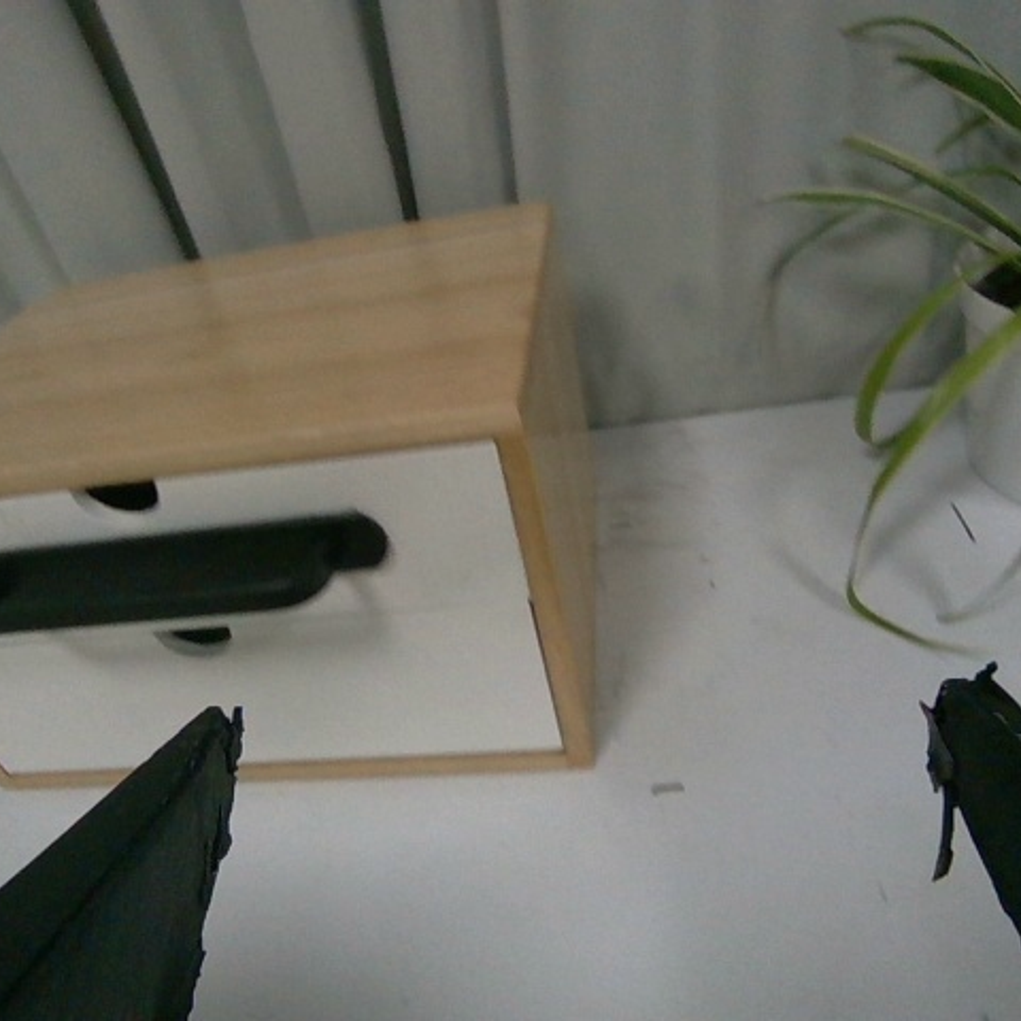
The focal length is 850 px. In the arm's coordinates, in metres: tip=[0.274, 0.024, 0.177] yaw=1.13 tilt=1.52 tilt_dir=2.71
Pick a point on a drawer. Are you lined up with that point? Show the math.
Drawer: pixel (434, 500)
Spot straight below the gripper: below the image
Error right in the image ≈ -0.042 m
Error up in the image ≈ 0.194 m
Image right, in the arm's axes = (cos(yaw), sin(yaw)) = (cos(1.13), sin(1.13)) = (0.427, 0.904)
Image up, in the arm's axes = (-sin(yaw), cos(yaw)) = (-0.904, 0.427)
Move = error right × image right + error up × image up = -0.042 × (0.427, 0.904) + 0.194 × (-0.904, 0.427) = (-0.193, 0.045) m
Target = tip + move = (0.274, 0.024) + (-0.193, 0.045) = (0.081, 0.069) m
Length of the move = √((-0.193)² + 0.045²) = 0.198 m
Lined up (within 0.02 m)? 0.198 ≥ 0.02, so no
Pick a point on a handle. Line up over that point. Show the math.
Handle: pixel (171, 573)
Spot straight below the gripper: below the image
Error right in the image ≈ -0.149 m
Error up in the image ≈ 0.191 m
Image right, in the arm's axes = (cos(yaw), sin(yaw)) = (cos(1.13), sin(1.13)) = (0.427, 0.904)
Image up, in the arm's axes = (-sin(yaw), cos(yaw)) = (-0.904, 0.427)
Move = error right × image right + error up × image up = -0.149 × (0.427, 0.904) + 0.191 × (-0.904, 0.427) = (-0.236, -0.053) m
Target = tip + move = (0.274, 0.024) + (-0.236, -0.053) = (0.038, -0.029) m
Length of the move = √((-0.236)² + (-0.053)²) = 0.242 m
Lined up already (within 0.02 m)? 0.242 ≥ 0.02, so no
